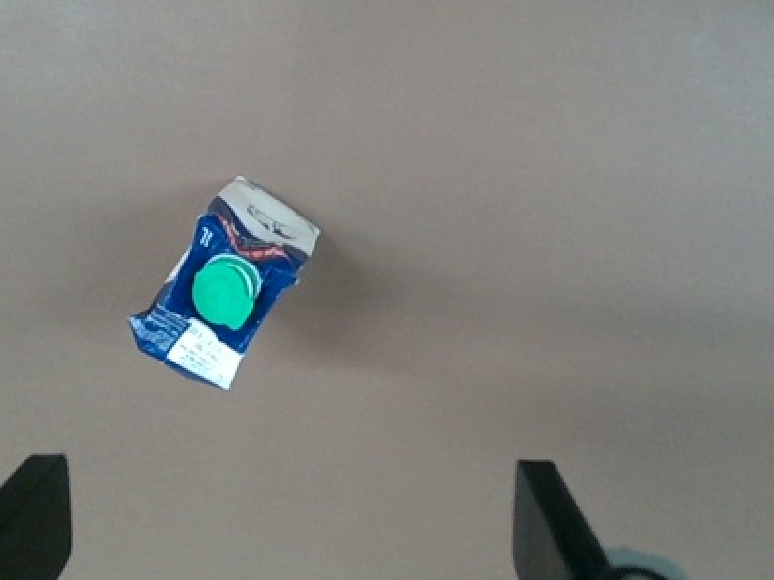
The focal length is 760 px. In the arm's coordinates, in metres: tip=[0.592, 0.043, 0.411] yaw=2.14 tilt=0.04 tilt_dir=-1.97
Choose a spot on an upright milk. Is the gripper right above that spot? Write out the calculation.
Upright milk: at (222, 285)
Going straight down, the gripper lands at: (342, 237)
Error right in the image ~ -0.056 m
Error up in the image ~ 0.002 m
Image right, in the arm's axes = (cos(yaw), sin(yaw)) = (cos(2.14), sin(2.14)) = (-0.539, 0.842)
Image up, in the arm's axes = (-sin(yaw), cos(yaw)) = (-0.842, -0.539)
Move = error right * image right + error up * image up = -0.056 * (-0.539, 0.842) + 0.002 * (-0.842, -0.539) = (0.029, -0.048) m
Target = tip + move = (0.592, 0.043) + (0.029, -0.048) = (0.621, -0.005) m
Length of the move = sqrt(0.029**2 + (-0.048)**2) = 0.056 m
Lined up (within 0.02 m)? 0.056 >= 0.02, so no
